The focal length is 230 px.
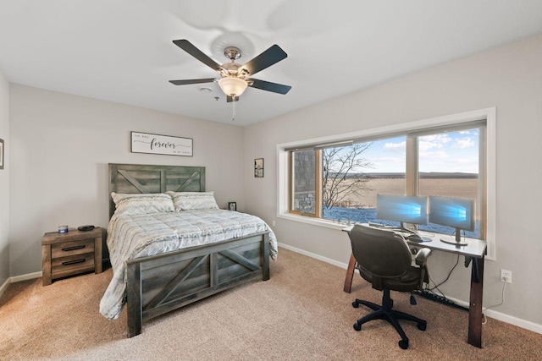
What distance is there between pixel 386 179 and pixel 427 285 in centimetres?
136

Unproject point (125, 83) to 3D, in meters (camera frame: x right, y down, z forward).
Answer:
(-1.90, -1.27, 2.94)

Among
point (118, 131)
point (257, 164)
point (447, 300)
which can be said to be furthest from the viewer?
point (257, 164)

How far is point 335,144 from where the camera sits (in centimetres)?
354

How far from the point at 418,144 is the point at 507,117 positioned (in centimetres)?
81

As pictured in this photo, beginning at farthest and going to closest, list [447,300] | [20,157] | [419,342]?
[20,157], [447,300], [419,342]

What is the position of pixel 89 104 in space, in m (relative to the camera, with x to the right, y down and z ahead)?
(-2.79, -1.17, 3.46)

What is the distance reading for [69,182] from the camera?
3.32 m

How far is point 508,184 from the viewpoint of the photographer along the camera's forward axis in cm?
208

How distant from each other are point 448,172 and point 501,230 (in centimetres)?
74

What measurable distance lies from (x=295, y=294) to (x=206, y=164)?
318cm

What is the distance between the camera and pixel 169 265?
7.29 ft

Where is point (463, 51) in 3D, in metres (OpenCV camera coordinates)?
(1.87, -1.26, 2.18)

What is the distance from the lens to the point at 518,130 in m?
2.03

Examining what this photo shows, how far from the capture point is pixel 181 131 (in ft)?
14.5

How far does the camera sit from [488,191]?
2.18 metres

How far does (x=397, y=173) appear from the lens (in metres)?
3.03

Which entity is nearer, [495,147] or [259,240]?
[495,147]

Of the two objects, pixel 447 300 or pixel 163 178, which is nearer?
pixel 447 300

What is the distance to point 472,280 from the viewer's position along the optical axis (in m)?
1.92

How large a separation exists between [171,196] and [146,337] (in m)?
2.43

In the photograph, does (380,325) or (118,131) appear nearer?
(380,325)

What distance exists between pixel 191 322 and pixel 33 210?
2.83 metres
